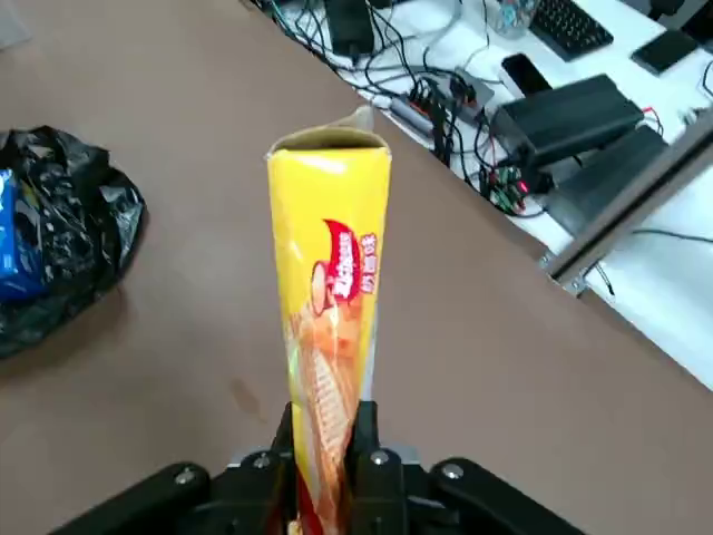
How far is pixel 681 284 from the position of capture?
66.8 cm

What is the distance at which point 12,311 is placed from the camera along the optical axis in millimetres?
552

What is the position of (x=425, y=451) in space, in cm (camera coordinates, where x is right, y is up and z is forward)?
(8.3, -22.7, 53.4)

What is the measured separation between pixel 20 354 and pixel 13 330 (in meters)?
0.05

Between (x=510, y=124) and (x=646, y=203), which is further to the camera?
(x=510, y=124)

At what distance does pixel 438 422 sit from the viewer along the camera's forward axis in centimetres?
55.1

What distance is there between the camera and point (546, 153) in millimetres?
719

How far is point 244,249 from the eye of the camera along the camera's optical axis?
644 millimetres

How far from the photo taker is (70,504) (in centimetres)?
48.3

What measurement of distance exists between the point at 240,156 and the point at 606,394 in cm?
66.0

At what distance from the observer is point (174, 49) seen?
0.83 m

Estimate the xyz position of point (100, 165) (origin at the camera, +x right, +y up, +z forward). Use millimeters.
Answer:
(-369, 149, 613)

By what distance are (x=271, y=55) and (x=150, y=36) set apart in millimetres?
240

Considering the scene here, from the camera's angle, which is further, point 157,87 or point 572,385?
point 157,87

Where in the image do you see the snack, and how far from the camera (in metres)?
(331, 294), 0.109 metres

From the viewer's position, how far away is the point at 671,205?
0.74 meters

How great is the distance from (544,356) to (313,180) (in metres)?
0.58

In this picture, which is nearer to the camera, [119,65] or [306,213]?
[306,213]
